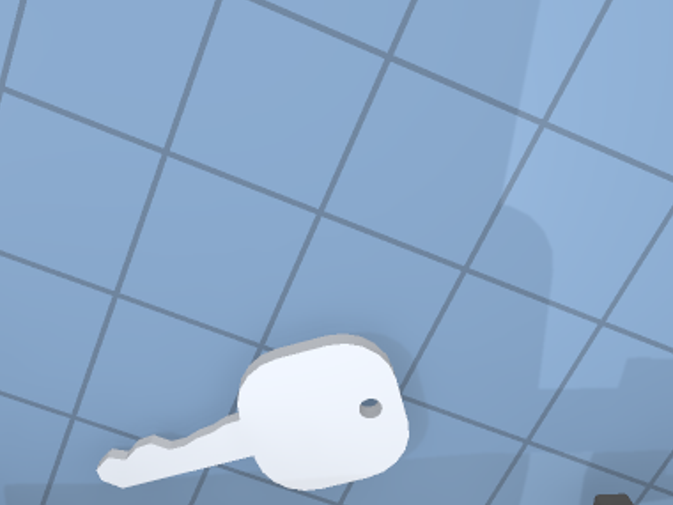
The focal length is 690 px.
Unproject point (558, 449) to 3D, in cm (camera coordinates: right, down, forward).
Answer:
(4.0, 3.6, 13.0)

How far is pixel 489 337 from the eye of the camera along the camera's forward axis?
0.120 metres

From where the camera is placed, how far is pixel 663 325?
12.2 cm

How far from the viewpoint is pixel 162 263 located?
112 mm

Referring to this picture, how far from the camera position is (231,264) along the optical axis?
113mm

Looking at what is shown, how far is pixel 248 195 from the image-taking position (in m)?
0.109

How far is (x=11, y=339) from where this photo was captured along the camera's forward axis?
0.115m

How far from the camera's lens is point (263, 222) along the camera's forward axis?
0.362ft

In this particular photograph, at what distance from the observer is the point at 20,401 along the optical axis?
119 mm

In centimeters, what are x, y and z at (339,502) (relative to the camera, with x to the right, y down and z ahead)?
(0.0, 4.7, 13.1)

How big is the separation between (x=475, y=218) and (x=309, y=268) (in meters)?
0.028
